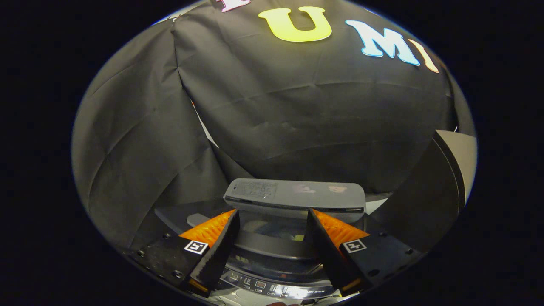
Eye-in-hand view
Measured from the camera, the spot at 251,55 is 0.28 m away.
